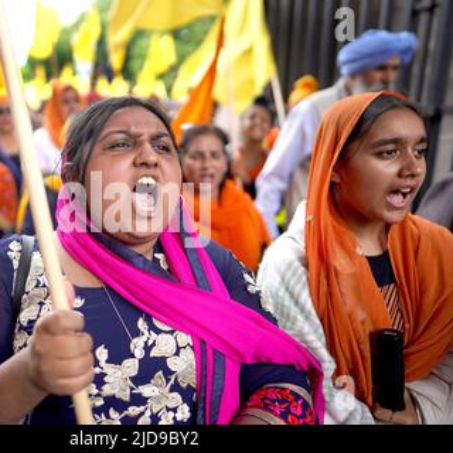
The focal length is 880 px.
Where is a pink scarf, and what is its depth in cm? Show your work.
Position in the image: (201, 306)
Edge pixels: (57, 210), (323, 405)
Size in pixels = √((323 − 57)² + (405 − 210)²) = 330 px
Actual size ≈ 44.2 cm
Depth = focal length × actual size ÷ size in pixels = 880 × 44.2 ÷ 330 = 117.9 cm
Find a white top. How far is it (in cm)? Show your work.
Position in the image: (305, 319)
Edge pixels: (273, 242), (350, 423)
Size in pixels = √((350 − 273)² + (423 − 242)²) = 197 px
Actual size ≈ 30.8 cm
Depth = focal length × actual size ÷ size in pixels = 880 × 30.8 ÷ 197 = 137.6 cm
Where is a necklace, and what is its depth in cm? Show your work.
Position in the image: (133, 341)
Edge pixels: (102, 285), (142, 357)
Size in pixels = √((142 − 102)² + (357 − 285)²) = 82 px
Actual size ≈ 10.7 cm
Depth = focal length × actual size ÷ size in pixels = 880 × 10.7 ÷ 82 = 114.8 cm
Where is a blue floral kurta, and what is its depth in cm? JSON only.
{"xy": [119, 350], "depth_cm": 113.9}
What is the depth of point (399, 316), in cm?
141.9
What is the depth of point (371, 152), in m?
1.372
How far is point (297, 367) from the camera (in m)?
1.218
